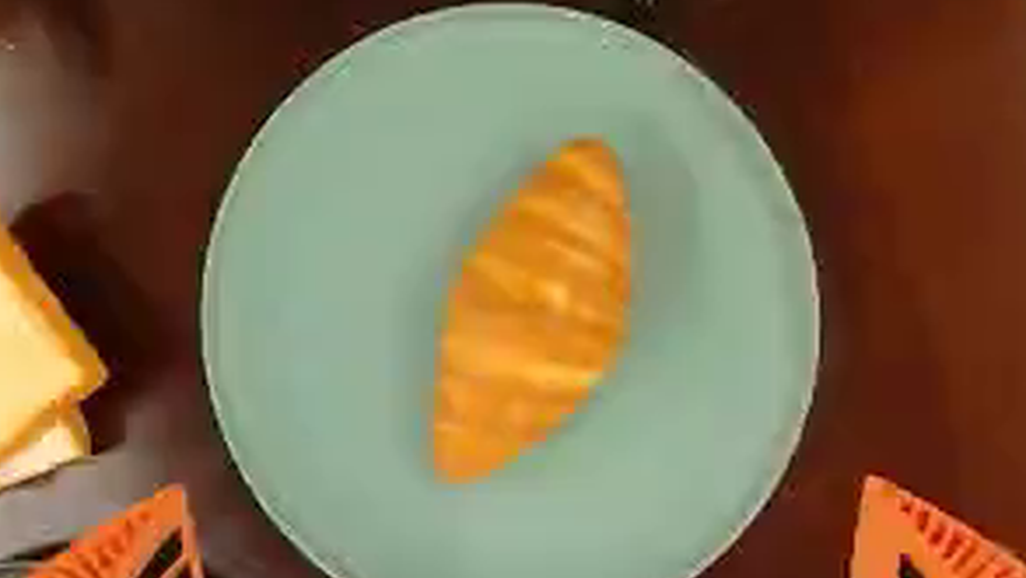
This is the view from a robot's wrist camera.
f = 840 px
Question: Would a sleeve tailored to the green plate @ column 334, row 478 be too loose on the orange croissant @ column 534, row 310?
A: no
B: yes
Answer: B

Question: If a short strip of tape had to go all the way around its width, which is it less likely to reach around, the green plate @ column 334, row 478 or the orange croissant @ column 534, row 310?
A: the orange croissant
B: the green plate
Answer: B

